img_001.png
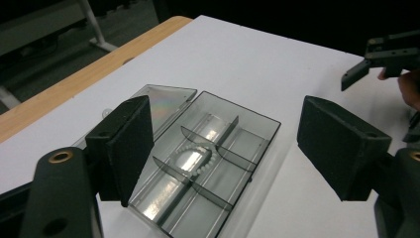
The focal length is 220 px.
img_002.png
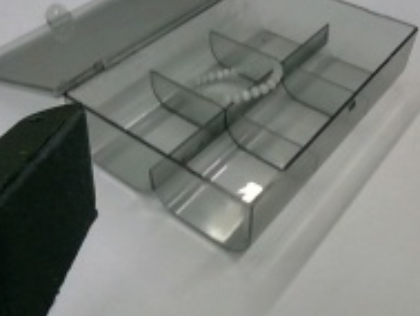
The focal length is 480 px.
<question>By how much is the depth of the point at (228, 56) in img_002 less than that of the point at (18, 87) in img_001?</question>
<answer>1.150m</answer>
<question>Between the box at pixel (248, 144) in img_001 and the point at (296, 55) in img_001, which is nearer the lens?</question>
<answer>the box at pixel (248, 144) in img_001</answer>
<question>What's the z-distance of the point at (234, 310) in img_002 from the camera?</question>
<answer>approx. 0.218m</answer>
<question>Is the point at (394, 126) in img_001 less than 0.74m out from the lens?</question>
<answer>yes</answer>
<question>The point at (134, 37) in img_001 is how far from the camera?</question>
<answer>approx. 1.809m</answer>
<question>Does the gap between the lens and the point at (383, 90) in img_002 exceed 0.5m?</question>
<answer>no</answer>
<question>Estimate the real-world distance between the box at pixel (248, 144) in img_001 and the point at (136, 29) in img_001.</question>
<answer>approx. 1.952m</answer>
